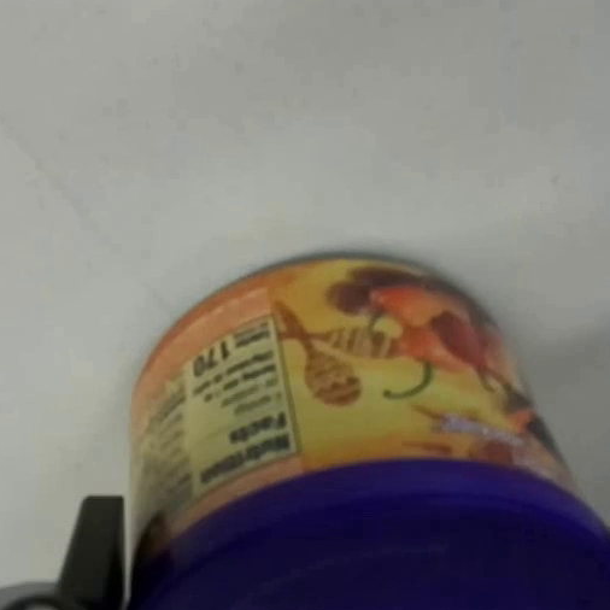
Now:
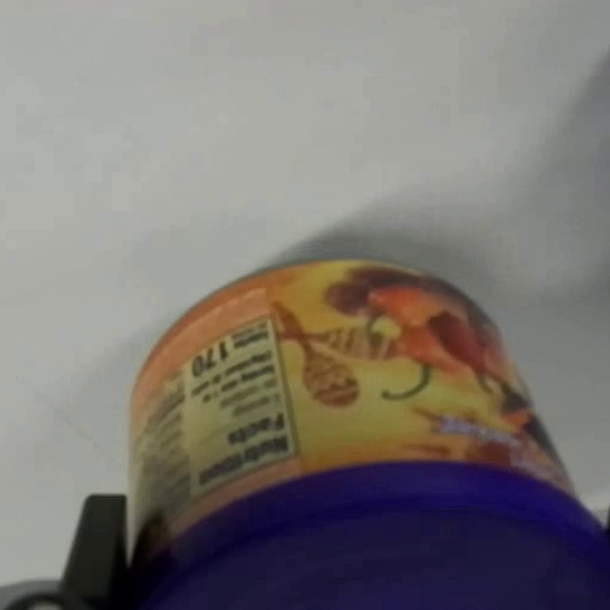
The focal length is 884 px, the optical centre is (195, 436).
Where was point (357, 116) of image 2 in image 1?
out of view
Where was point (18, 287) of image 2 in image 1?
[134, 149]
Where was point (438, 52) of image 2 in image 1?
out of view
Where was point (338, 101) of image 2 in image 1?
out of view
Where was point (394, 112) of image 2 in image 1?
out of view
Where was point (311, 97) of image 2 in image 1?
out of view
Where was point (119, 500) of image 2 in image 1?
on the gripper
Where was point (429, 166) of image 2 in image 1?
out of view
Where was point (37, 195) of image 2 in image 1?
out of view
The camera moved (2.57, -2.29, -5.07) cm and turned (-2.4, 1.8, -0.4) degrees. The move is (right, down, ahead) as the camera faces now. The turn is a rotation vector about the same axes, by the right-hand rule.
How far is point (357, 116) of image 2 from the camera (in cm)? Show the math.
Same point in image 1: out of view, so can't triangulate
Estimated depth ≈ 17.6 cm
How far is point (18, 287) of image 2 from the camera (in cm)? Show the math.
Same point in image 1: (134, 149)
Lens distortion: small
With the camera's turn undone = (134, 149) rotated by (2.4, -1.8, 0.4) degrees = (107, 106)
Disparity in y = 106 - 287 = -181 px
Pixels from centre = 106 - 436 = -330 px
Depth = (focal length × move down - pixels from centre × move ahead) / disparity = (884 × (-2.29) - (-330) × (-5.07)) / (-181) = (-2024.36 - 1673.1) / (-181) = -3697.46 / (-181) = 20.4 cm
